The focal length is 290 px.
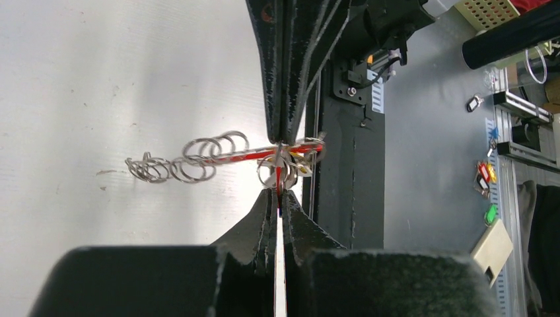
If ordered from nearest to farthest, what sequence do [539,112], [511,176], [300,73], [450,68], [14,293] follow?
[300,73]
[14,293]
[450,68]
[511,176]
[539,112]

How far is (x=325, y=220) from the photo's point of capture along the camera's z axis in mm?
407

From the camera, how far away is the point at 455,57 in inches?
24.98

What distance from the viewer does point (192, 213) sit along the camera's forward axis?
32.1 centimetres

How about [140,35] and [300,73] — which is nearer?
[300,73]

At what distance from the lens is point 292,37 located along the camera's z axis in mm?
106

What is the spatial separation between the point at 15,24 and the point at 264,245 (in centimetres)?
34.6

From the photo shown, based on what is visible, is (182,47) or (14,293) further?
(182,47)

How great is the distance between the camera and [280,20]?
0.339ft

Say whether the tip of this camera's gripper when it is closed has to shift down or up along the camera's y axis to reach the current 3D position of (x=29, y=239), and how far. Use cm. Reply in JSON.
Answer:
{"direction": "down", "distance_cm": 5.1}

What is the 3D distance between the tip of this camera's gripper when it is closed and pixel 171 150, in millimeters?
213

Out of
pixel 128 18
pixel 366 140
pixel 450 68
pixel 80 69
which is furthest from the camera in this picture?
pixel 450 68

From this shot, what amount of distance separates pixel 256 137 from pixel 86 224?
8.09 inches

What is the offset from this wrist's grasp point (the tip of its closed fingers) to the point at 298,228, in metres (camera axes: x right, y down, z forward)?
(0.006, 0.003, -0.058)

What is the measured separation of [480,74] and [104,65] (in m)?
0.765

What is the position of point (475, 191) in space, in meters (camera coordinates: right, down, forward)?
(0.406, 0.064, 0.600)

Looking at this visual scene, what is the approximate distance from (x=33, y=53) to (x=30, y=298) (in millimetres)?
225

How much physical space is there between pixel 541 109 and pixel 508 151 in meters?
0.238

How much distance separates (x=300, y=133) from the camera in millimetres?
407

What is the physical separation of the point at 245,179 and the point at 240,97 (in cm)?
10.6

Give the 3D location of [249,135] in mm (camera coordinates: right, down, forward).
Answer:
(-44, -33, 368)

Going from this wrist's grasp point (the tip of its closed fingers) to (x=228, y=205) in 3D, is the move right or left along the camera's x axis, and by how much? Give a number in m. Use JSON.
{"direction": "left", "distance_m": 0.064}

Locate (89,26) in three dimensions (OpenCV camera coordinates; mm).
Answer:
(-204, -142, 297)

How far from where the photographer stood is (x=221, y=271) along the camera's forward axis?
34mm

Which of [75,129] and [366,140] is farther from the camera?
[366,140]

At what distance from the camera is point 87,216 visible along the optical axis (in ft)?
0.900

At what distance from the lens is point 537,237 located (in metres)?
0.802
